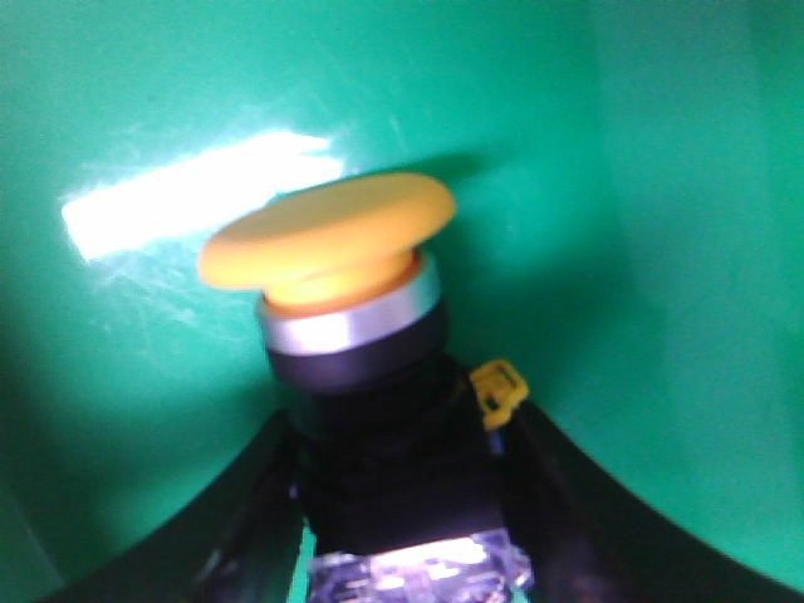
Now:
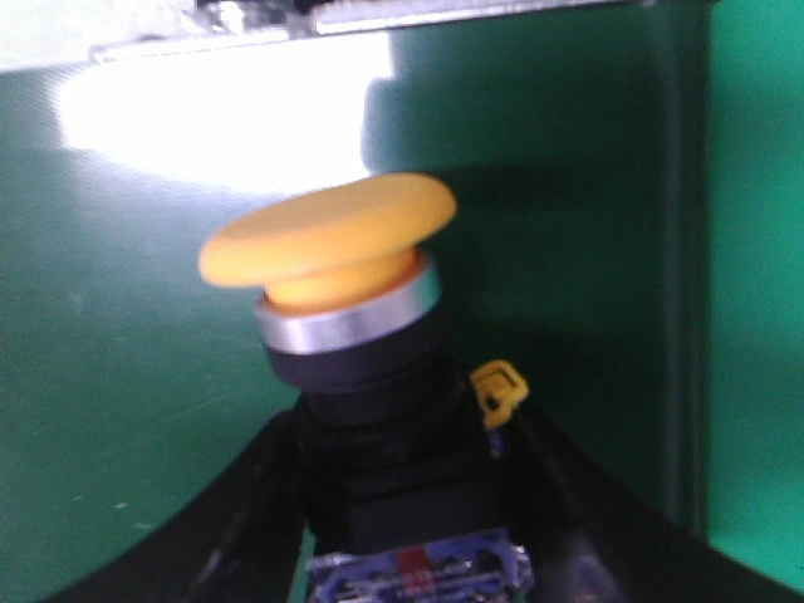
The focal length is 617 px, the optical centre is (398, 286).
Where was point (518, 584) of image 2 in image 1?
on the gripper
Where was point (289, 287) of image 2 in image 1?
moved
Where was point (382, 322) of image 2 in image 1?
moved
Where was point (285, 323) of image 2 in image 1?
moved
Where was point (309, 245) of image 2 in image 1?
moved
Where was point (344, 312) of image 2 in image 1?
moved
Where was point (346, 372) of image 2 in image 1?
moved
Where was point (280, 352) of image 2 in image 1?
moved
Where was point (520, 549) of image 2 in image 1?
on the gripper
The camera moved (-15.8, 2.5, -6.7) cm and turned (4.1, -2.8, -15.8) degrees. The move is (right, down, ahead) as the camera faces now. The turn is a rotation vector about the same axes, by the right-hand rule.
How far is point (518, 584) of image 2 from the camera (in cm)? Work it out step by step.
In image 1: it moves with the camera, so can't triangulate
Depth ≈ 6.3 cm
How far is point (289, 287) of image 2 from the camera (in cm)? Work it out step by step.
In image 1: it moved, so can't triangulate
Depth ≈ 8.9 cm
